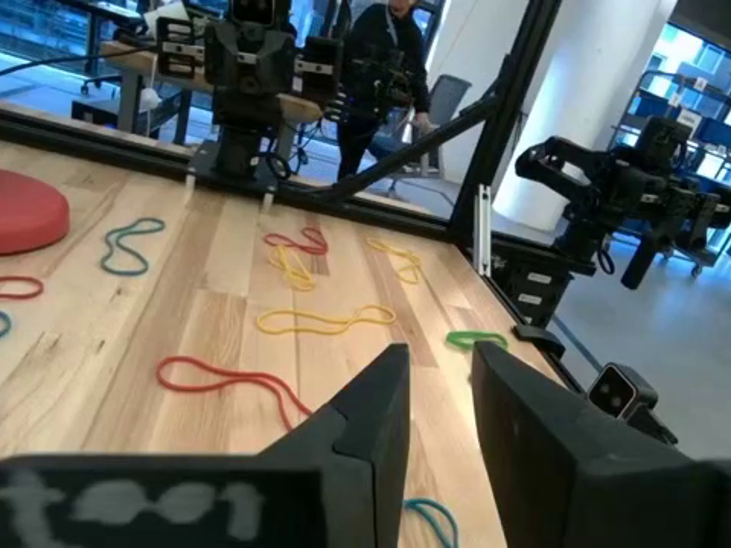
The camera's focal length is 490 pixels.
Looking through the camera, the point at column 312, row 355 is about 41.5 centimeters away.
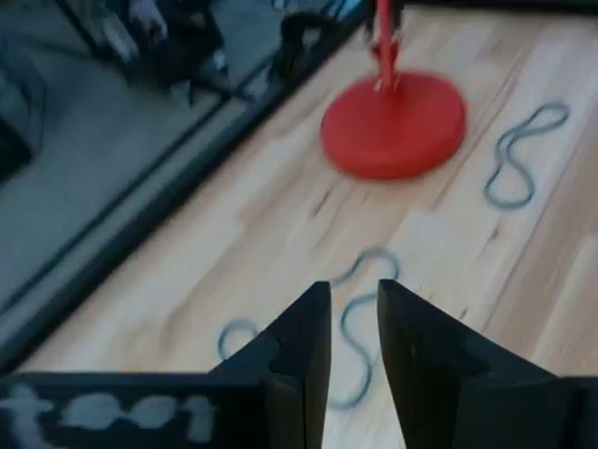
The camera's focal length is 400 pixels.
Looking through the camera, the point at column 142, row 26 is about 212.3 centimeters away.
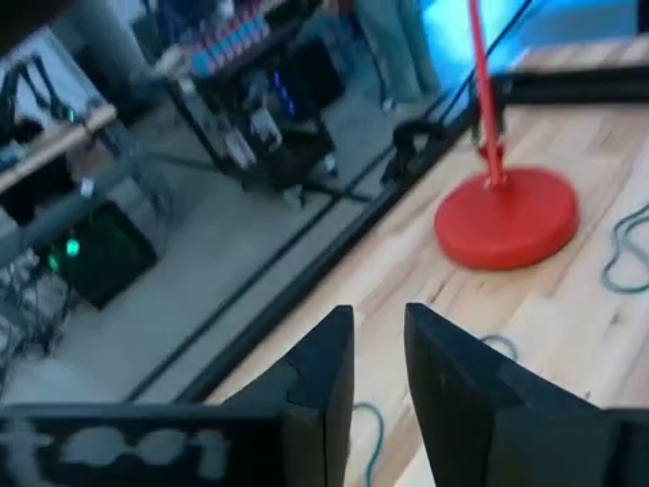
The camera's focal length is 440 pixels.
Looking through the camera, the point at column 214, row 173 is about 342.8 centimeters away.
